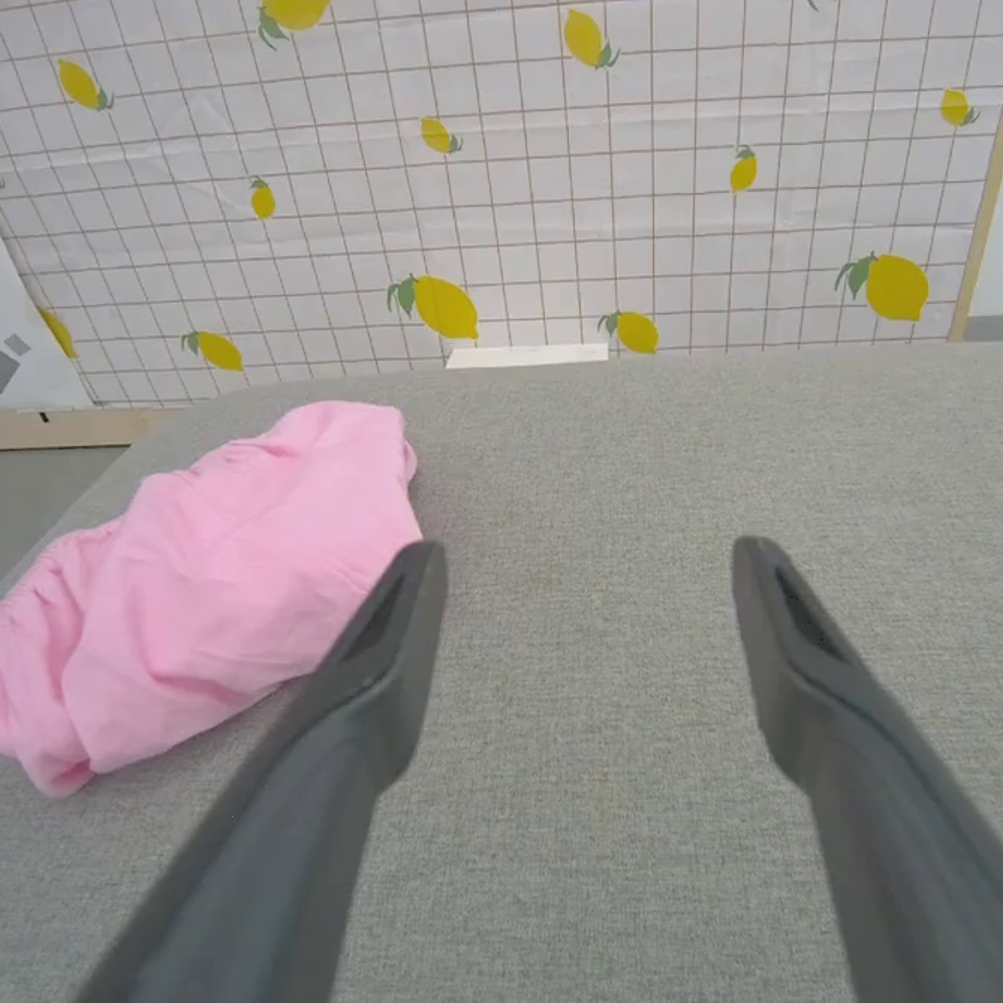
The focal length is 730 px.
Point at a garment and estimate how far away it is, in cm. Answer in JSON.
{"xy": [178, 607], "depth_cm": 23.5}
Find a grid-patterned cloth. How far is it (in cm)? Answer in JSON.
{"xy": [571, 210], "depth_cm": 89.2}
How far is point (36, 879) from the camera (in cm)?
23.2
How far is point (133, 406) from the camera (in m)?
1.099
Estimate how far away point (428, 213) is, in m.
0.903
